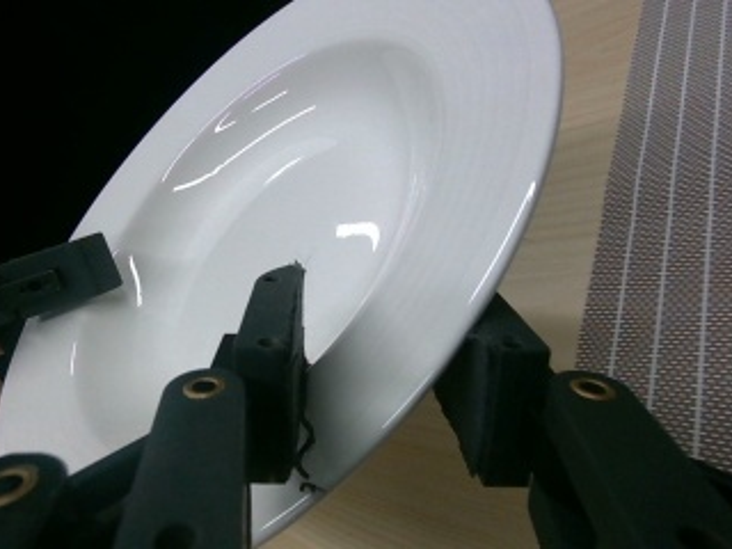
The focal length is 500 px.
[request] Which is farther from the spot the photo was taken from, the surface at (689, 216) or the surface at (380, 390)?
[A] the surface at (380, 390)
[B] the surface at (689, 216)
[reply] [B]
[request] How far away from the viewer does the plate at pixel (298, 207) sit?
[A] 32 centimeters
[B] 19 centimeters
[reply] [B]
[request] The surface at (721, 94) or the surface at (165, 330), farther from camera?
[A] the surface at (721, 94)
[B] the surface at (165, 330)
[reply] [A]
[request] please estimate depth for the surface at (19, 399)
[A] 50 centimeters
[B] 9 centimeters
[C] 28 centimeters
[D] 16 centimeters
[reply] [D]
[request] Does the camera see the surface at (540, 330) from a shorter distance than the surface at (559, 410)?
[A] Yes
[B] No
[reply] [B]
